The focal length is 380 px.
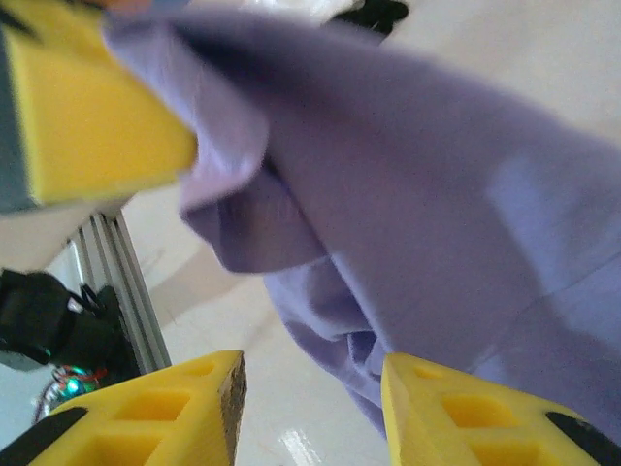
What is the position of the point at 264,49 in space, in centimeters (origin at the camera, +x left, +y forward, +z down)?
(0.9, 7.6, -3.7)

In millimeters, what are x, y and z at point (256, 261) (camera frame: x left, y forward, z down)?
(13, 98, 7)

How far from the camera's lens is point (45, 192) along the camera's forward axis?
85 millimetres

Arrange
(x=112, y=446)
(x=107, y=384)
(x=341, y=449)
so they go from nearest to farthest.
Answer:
(x=112, y=446)
(x=341, y=449)
(x=107, y=384)

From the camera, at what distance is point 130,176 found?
86mm

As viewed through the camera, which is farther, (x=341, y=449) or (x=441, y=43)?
(x=441, y=43)

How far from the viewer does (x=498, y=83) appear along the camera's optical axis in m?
0.371

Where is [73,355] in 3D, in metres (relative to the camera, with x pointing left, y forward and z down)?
(0.257, 0.413, 0.134)

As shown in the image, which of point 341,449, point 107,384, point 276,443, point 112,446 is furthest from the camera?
point 107,384

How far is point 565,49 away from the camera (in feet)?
1.151

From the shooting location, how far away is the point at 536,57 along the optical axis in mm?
363

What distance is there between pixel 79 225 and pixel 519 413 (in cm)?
77.7

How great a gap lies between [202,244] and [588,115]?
1.370 ft

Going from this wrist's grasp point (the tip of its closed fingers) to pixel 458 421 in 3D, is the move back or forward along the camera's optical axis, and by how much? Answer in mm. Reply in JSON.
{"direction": "back", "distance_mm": 21}

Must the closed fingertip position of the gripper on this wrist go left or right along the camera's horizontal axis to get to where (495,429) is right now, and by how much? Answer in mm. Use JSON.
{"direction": "right", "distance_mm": 28}

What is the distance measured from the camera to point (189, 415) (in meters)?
0.063

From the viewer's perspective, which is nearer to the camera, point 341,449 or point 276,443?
point 341,449

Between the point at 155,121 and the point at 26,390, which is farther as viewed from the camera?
the point at 26,390

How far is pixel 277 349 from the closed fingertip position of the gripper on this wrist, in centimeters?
26.5

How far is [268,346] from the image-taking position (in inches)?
13.94

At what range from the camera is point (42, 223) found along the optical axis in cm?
65.4

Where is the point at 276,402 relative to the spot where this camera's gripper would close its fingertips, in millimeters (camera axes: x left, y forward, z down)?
(29, 228, 110)

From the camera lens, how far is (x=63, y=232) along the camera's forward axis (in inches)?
26.83

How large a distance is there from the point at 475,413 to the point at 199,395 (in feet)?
0.170

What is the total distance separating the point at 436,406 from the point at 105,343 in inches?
18.23

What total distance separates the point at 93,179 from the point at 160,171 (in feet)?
0.048
